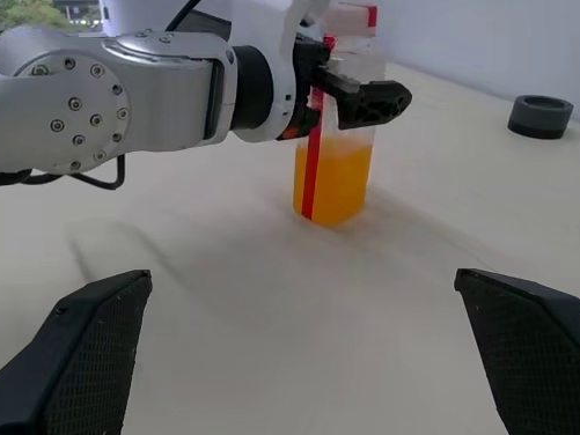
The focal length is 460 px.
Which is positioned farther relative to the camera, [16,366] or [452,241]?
[452,241]

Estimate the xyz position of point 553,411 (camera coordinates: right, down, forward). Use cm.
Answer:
(4.1, 3.0, 7.2)

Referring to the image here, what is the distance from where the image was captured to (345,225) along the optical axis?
0.378 metres

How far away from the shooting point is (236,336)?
264mm

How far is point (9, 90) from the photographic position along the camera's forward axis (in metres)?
0.185

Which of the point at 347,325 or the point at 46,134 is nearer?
the point at 46,134

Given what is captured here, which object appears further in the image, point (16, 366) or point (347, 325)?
point (347, 325)

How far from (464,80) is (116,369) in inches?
30.02

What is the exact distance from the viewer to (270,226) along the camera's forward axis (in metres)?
0.370

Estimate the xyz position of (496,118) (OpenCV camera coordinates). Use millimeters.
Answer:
(267, -128, 618)

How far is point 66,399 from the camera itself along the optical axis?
0.060 meters

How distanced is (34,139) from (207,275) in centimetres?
14.7

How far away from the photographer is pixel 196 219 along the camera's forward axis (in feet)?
1.223

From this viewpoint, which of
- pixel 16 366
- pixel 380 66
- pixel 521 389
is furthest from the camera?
pixel 380 66

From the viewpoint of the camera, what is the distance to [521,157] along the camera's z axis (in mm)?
513

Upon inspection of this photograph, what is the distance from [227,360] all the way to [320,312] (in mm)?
68

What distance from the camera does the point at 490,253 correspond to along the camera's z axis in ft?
1.148

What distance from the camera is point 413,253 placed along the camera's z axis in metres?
0.346

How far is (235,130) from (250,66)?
41 millimetres

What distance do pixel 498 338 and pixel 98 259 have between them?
11.44 inches

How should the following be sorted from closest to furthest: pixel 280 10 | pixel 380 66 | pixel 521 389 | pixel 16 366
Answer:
pixel 16 366 → pixel 521 389 → pixel 280 10 → pixel 380 66

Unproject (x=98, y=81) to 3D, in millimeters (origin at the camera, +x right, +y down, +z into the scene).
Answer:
(-88, -63, 208)

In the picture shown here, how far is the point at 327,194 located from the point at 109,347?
290 mm
